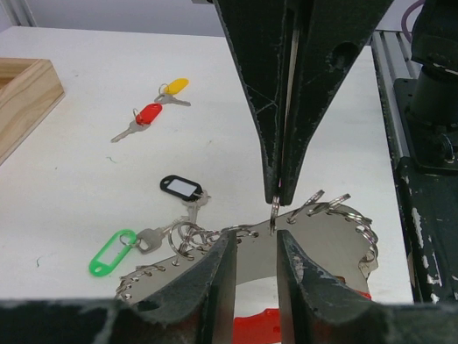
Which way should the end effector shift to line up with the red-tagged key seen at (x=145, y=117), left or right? Left.
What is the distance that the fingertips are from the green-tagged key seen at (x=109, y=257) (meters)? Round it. 0.19 m.
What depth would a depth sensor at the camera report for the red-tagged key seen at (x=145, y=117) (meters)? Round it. 0.43 m.
